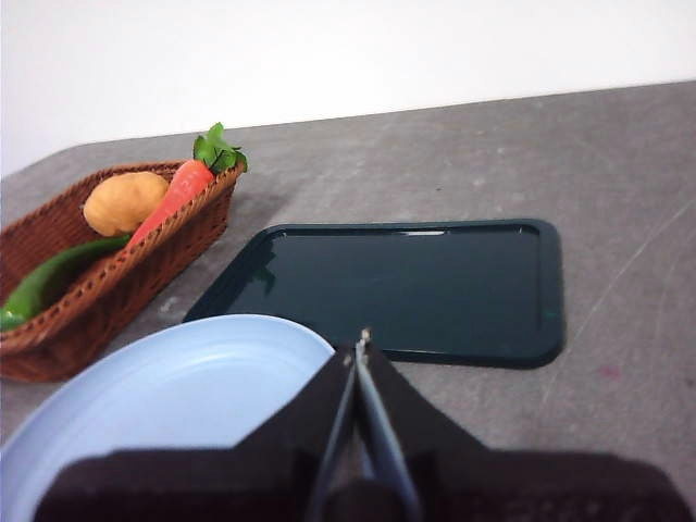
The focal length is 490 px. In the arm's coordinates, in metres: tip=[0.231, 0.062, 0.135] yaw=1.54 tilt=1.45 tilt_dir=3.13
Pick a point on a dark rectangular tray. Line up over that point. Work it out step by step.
Dark rectangular tray: at (402, 289)
Spot straight below the gripper: below the picture
Gap right in the picture ≈ 0.017 m
Gap up in the picture ≈ 0.210 m
Picture right, in the arm's axes = (cos(yaw), sin(yaw)) = (cos(1.54), sin(1.54)) = (0.031, 1.000)
Picture up, in the arm's axes = (-sin(yaw), cos(yaw)) = (-1.000, 0.031)
Move = gap right * picture right + gap up * picture up = 0.017 * (0.031, 1.000) + 0.210 * (-1.000, 0.031) = (-0.209, 0.024) m
Goal = tip + move = (0.231, 0.062) + (-0.209, 0.024) = (0.022, 0.086) m
Distance to move = sqrt((-0.209)^2 + 0.024^2) = 0.210 m
Lined up before the move (within 0.02 m)? 0.210 >= 0.02, so no
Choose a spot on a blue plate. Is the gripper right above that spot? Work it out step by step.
Blue plate: at (164, 402)
Spot straight below the gripper: below the picture
Gap right in the picture ≈ -0.143 m
Gap up in the picture ≈ 0.137 m
Picture right, in the arm's axes = (cos(yaw), sin(yaw)) = (cos(1.54), sin(1.54)) = (0.031, 1.000)
Picture up, in the arm's axes = (-sin(yaw), cos(yaw)) = (-1.000, 0.031)
Move = gap right * picture right + gap up * picture up = -0.143 * (0.031, 1.000) + 0.137 * (-1.000, 0.031) = (-0.141, -0.139) m
Goal = tip + move = (0.231, 0.062) + (-0.141, -0.139) = (0.090, -0.077) m
Distance to move = sqrt((-0.141)^2 + (-0.139)^2) = 0.198 m
Lined up (within 0.02 m)? 0.198 >= 0.02, so no
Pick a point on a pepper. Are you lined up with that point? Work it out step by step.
Pepper: at (48, 277)
Spot straight below the gripper: below the picture
Gap right in the picture ≈ -0.271 m
Gap up in the picture ≈ 0.259 m
Picture right, in the arm's axes = (cos(yaw), sin(yaw)) = (cos(1.54), sin(1.54)) = (0.031, 1.000)
Picture up, in the arm's axes = (-sin(yaw), cos(yaw)) = (-1.000, 0.031)
Move = gap right * picture right + gap up * picture up = -0.271 * (0.031, 1.000) + 0.259 * (-1.000, 0.031) = (-0.267, -0.263) m
Goal = tip + move = (0.231, 0.062) + (-0.267, -0.263) = (-0.036, -0.201) m
Distance to move = sqrt((-0.267)^2 + (-0.263)^2) = 0.375 m
Lined up (within 0.02 m)? 0.375 >= 0.02, so no
